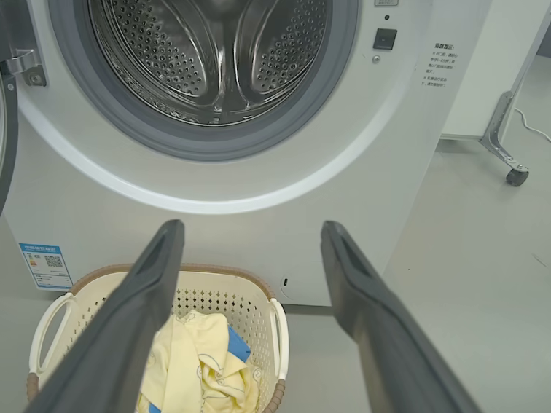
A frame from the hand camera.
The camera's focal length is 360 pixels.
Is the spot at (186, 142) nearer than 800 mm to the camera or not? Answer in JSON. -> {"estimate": true}
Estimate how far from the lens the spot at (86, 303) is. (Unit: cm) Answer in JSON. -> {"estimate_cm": 49.0}
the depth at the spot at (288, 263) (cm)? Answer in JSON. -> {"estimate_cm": 56.4}
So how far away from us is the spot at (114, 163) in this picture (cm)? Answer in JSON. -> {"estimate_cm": 45.6}
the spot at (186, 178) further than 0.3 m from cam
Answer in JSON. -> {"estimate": true}
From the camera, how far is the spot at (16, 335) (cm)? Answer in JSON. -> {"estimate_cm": 55.0}
